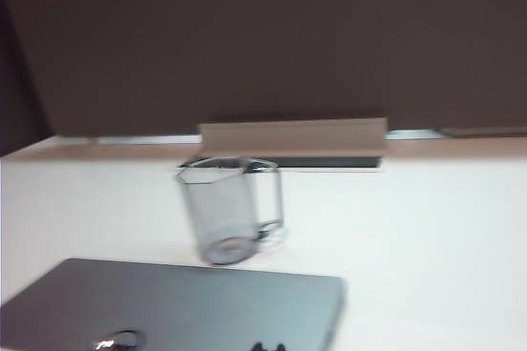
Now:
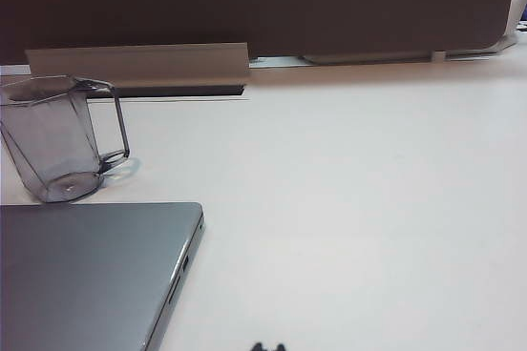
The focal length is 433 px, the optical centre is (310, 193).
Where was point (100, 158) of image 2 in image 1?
[258, 226]
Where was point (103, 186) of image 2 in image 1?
[258, 251]
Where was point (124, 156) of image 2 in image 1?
[278, 226]
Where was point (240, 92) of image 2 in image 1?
[377, 165]
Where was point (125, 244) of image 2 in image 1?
[278, 313]
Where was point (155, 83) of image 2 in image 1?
[301, 154]
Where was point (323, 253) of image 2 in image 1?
[465, 346]
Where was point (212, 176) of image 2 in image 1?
[352, 250]
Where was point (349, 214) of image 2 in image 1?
[493, 305]
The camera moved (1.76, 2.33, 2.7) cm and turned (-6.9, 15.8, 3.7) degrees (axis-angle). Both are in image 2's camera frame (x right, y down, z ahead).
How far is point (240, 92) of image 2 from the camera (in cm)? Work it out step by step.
Match in image 1: (377, 165)
Lens distortion: small
Corrected for the turn = (377, 165) rotated by (6.9, -15.8, -3.7) degrees = (253, 111)
Disparity in y = 111 - 92 = 19 px
Pixels from centre = 111 - 193 = -82 px
Depth = (focal length · move down - pixels from centre · move ahead) / disparity = (433 · 2.33 - (-82) · 2.7) / 19 = (1008.89 - (-221.4)) / 19 = 1230.29 / 19 = 64.8 cm
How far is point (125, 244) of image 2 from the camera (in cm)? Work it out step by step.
Match in image 1: (278, 313)
Lens distortion: small
Corrected for the turn = (278, 313) rotated by (6.9, -15.8, -3.7) degrees = (161, 269)
Disparity in x = 161 - 125 = 36 px
Pixels from centre = 161 - 310 = -149 px
Depth = (focal length · move right - pixels from centre · move ahead) / disparity = (433 · 1.76 - (-149) · 2.7) / 36 = (762.08 - (-402.3)) / 36 = 1164.38 / 36 = 32.3 cm
